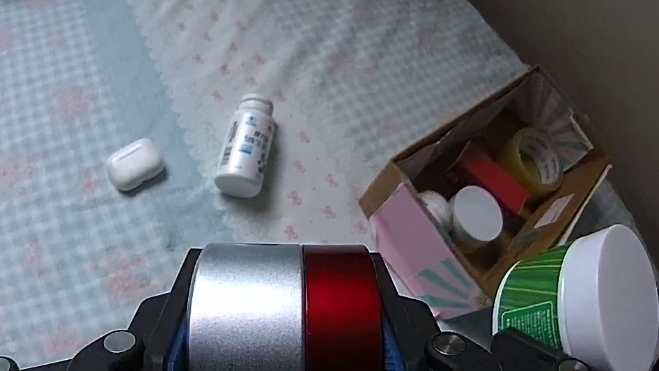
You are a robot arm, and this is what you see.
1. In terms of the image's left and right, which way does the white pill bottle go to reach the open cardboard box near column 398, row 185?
Right
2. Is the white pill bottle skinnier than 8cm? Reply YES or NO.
YES
